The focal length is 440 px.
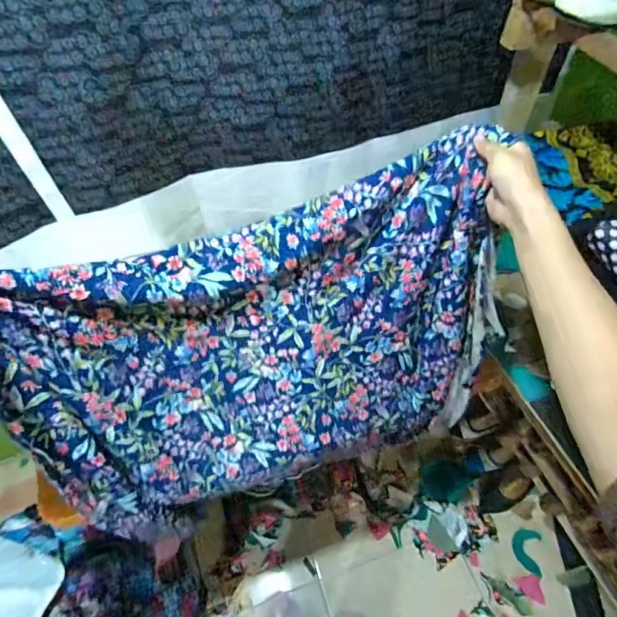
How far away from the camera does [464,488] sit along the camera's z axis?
4.118ft

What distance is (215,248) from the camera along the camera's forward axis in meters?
0.535

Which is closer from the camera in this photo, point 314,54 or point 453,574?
point 314,54

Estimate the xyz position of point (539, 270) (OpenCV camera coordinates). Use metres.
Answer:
(0.215, -0.035, 0.402)

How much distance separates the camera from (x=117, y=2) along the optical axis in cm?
60.9

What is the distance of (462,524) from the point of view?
1207 millimetres

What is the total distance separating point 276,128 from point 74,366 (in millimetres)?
550

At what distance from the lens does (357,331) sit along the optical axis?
625mm

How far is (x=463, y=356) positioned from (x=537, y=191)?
29.4 cm

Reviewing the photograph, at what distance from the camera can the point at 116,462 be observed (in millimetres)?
581

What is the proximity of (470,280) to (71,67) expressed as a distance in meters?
0.620

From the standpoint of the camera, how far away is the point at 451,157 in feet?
1.677

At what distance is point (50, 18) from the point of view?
0.580 m

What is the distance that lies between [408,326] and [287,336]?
178 millimetres

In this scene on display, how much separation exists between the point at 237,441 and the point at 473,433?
3.105 ft

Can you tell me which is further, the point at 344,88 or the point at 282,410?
the point at 344,88

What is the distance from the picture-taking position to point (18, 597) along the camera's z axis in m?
0.675

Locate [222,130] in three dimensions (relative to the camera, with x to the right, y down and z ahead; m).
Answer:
(-0.152, -0.318, 0.800)

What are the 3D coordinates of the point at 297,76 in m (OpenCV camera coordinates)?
(-0.017, -0.394, 0.759)

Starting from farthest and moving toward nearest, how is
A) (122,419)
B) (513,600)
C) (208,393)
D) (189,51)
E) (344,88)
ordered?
1. (513,600)
2. (344,88)
3. (189,51)
4. (208,393)
5. (122,419)

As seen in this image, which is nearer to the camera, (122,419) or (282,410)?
(122,419)

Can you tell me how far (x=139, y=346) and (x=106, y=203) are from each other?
40.1 centimetres

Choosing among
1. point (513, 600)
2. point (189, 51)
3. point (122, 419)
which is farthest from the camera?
point (513, 600)
